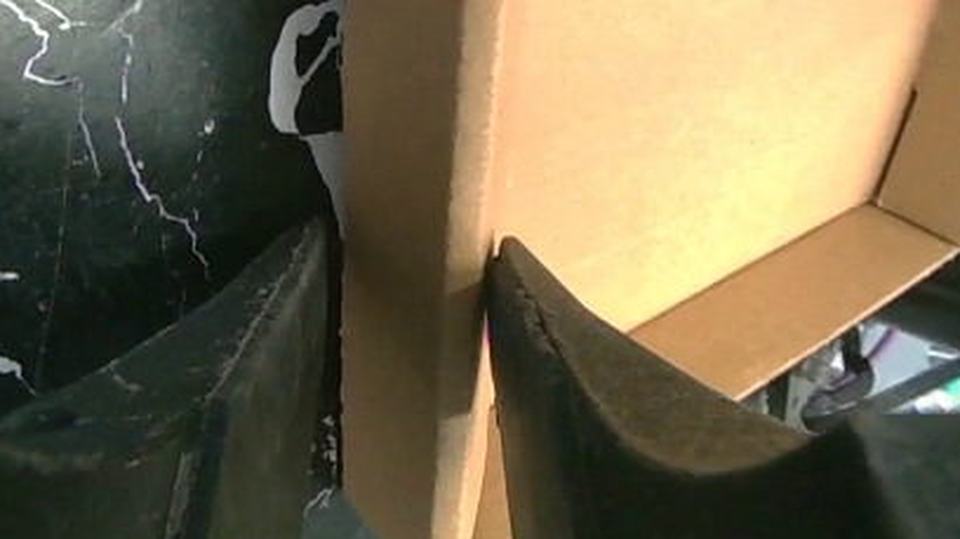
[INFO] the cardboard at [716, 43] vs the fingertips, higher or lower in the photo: higher
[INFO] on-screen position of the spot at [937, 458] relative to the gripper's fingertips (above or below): below
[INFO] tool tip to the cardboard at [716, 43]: 8.4 cm
